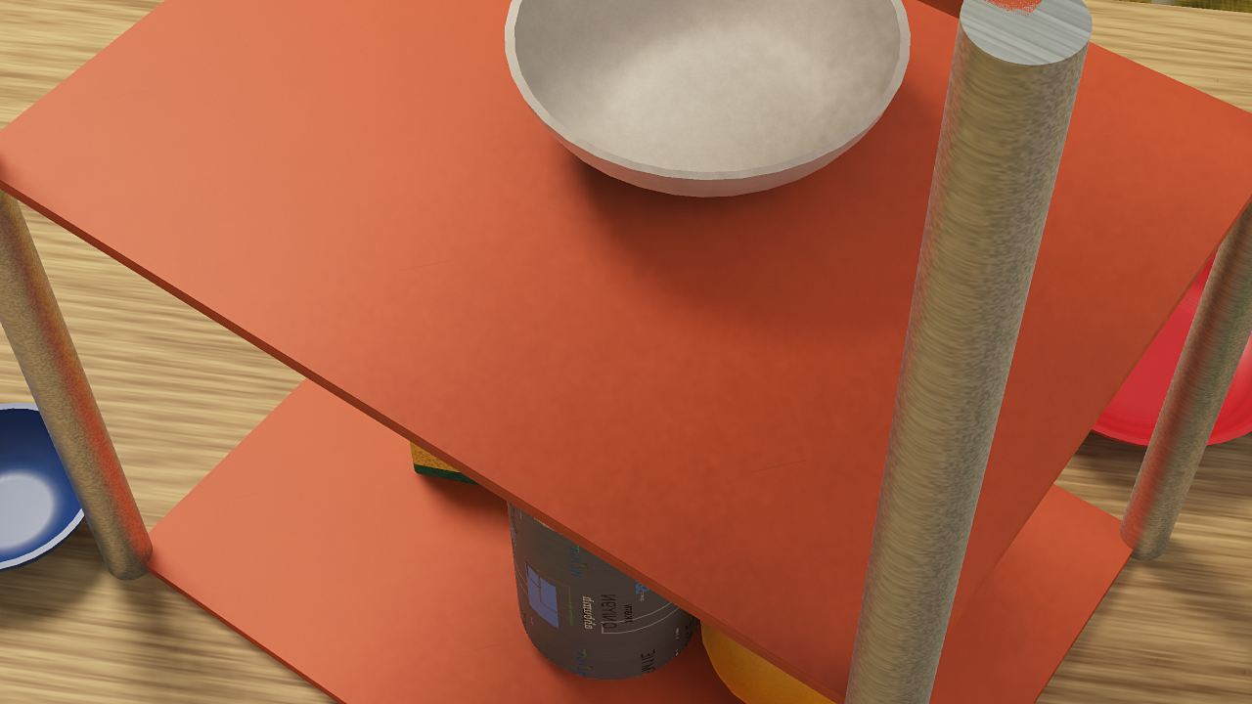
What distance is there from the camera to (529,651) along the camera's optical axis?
2.480 ft

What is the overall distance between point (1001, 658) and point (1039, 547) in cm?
5.6

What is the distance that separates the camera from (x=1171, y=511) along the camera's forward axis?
756mm

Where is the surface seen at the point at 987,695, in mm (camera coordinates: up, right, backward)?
(-133, 140, -742)

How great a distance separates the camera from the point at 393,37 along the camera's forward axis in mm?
632

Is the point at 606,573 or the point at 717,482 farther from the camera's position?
the point at 606,573

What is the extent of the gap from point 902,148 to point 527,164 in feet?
0.385

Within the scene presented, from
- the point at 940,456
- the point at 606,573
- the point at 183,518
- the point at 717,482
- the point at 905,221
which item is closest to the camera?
the point at 940,456

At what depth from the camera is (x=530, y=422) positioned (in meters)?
0.536

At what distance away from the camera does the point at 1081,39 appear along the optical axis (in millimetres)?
290

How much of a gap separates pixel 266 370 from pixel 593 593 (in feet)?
0.759

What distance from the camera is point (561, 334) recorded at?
555 mm

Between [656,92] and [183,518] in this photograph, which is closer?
[656,92]

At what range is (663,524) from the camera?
0.515 meters

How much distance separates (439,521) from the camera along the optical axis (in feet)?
2.604

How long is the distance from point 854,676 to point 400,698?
328mm

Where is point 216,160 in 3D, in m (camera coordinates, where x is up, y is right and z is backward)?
(0.060, -0.128, -0.599)
